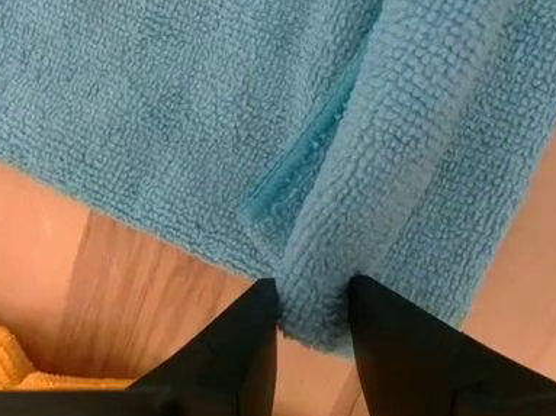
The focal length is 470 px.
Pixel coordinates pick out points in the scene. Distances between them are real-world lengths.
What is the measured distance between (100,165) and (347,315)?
75 millimetres

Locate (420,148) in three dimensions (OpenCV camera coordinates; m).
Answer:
(0.030, -0.012, 0.099)

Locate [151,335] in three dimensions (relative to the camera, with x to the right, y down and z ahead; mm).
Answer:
(-39, 40, 144)

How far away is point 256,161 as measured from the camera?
12.0 centimetres

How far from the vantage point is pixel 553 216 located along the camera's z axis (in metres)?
0.120

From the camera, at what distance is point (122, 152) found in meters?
0.124

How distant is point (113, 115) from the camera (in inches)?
4.83

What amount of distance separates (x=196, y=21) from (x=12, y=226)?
0.089 m

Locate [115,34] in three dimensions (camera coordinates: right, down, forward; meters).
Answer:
(-0.041, -0.044, 0.118)

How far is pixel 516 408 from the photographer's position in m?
0.046

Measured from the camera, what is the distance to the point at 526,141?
110 millimetres

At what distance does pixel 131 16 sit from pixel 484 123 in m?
0.089

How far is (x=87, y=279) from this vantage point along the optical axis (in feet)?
0.477

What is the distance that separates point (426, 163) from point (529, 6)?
4.2 centimetres

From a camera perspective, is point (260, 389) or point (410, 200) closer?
point (260, 389)

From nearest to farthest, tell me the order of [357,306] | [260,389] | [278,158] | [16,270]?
[260,389] < [357,306] < [278,158] < [16,270]

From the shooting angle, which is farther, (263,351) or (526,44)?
(526,44)

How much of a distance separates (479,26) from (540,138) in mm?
33

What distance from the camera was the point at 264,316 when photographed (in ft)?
0.274

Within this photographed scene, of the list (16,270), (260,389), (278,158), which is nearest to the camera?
(260,389)

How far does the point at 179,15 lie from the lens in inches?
4.54

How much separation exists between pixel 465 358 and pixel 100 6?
113mm

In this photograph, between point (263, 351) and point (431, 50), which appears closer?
point (263, 351)
